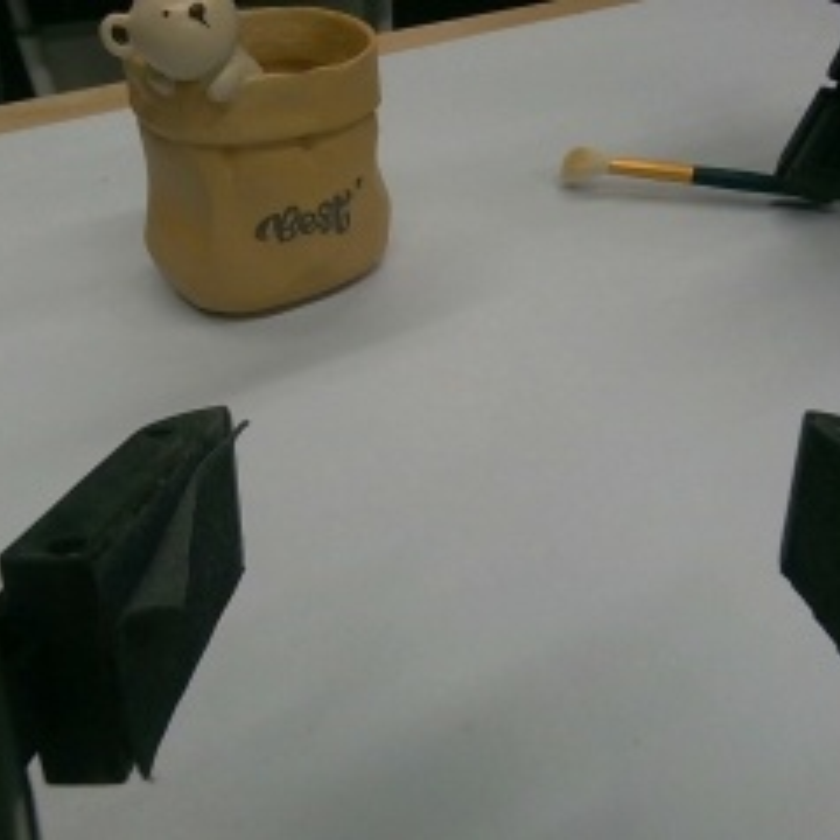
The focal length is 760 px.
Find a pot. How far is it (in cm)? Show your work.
Position in the image: (267, 166)
Endpoints: (149, 161), (376, 148)
Size in the image = sqrt((376 - 149)**2 + (161 - 148)**2) = 227 px
Actual size ~ 7.1 cm
Depth = focal length * actual size / size in the image = 760 * 7.1 / 227 = 23.8 cm
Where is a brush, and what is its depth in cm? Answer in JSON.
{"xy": [673, 169], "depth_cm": 31.8}
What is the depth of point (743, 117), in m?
0.40
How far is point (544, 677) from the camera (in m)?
0.17
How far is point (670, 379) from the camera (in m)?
0.24
